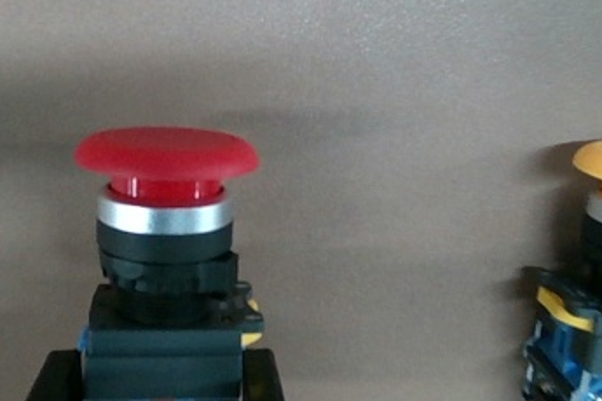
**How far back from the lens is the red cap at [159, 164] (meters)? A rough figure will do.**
0.13

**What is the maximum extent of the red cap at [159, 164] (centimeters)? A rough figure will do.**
4

